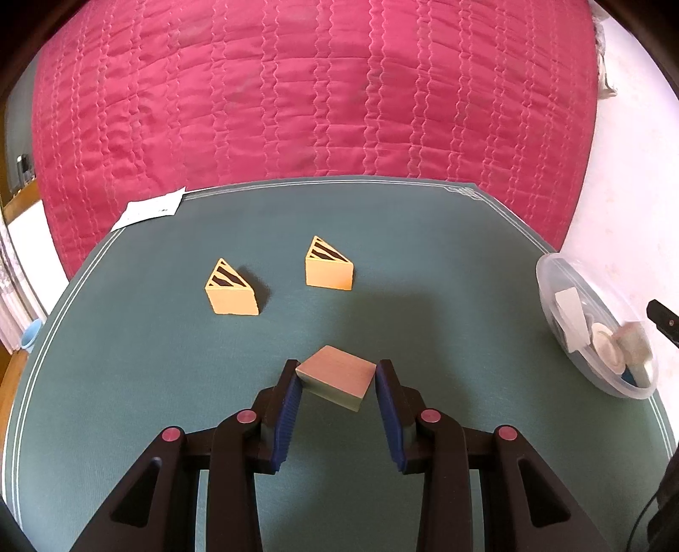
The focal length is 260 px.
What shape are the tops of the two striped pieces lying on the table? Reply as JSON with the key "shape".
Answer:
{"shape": "triangle"}
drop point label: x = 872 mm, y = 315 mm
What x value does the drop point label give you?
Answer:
872 mm
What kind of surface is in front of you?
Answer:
It is a dark green tabletop with thin pale lines along its border.
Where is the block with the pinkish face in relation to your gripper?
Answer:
Between the gripper's two fingers
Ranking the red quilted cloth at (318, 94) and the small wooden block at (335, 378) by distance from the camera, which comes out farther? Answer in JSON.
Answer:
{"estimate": "red quilted cloth"}
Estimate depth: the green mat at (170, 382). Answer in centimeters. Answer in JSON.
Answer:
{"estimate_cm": 15.5}
